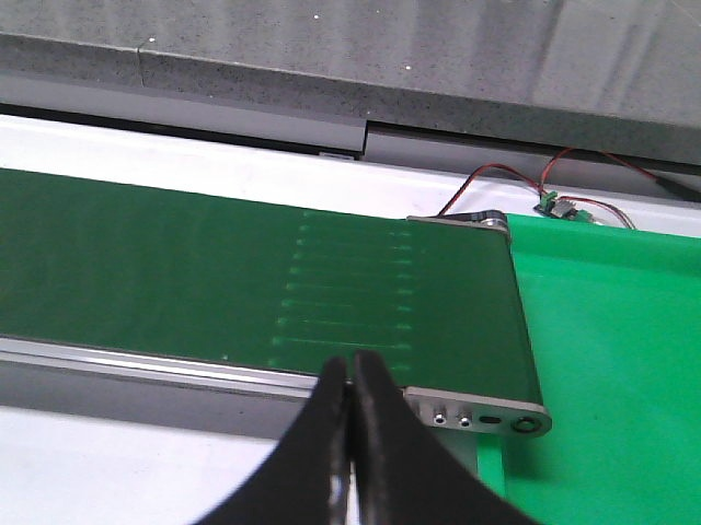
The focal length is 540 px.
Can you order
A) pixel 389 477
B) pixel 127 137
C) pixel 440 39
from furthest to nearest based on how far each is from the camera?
pixel 440 39
pixel 127 137
pixel 389 477

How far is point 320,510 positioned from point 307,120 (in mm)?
530

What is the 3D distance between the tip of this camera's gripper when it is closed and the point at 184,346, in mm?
209

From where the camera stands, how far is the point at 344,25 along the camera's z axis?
2.067ft

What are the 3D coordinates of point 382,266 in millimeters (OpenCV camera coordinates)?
(24, 11, 365)

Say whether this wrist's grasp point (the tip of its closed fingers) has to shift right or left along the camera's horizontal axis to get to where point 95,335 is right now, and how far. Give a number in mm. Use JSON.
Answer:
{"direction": "left", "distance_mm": 142}

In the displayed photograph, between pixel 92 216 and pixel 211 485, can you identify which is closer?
pixel 211 485

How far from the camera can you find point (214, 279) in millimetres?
342

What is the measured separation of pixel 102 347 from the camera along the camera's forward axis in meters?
0.30

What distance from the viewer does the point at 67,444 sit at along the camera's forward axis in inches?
12.74

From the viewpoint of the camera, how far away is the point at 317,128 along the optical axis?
571 millimetres

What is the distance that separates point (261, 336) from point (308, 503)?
9.93 inches

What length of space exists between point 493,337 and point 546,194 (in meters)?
0.28

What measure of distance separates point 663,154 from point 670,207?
0.219 feet

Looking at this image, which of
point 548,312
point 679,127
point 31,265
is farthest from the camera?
point 679,127

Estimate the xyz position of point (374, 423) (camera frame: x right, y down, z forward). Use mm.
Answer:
(4, 27, 85)

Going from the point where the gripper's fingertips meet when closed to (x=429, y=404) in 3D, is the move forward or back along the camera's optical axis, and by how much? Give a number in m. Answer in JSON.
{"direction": "forward", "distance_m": 0.176}

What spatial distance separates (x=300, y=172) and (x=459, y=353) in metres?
0.30

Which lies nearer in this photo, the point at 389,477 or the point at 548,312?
the point at 389,477

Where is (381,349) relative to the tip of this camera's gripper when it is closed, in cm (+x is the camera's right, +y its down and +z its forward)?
(1.7, 2.6, 19.6)

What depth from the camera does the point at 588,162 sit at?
1.860 feet

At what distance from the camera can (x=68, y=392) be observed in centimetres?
32.4

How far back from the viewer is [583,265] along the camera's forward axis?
0.48m

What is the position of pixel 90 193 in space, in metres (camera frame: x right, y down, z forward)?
(-0.186, -0.041, 0.393)

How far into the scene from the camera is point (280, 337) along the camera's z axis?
312 mm

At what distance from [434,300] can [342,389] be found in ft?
0.84

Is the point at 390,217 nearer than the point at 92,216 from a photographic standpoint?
No
